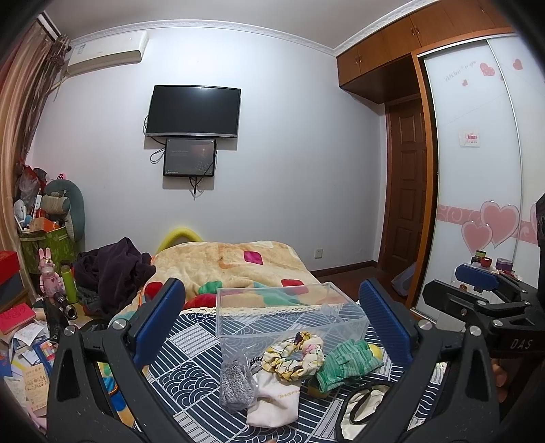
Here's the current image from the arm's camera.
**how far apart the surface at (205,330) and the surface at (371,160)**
Approx. 233.2 cm.

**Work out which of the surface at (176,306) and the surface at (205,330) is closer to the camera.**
The surface at (176,306).

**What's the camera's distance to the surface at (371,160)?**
Approx. 211.1 cm.

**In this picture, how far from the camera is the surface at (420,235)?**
Approx. 169.1 cm.

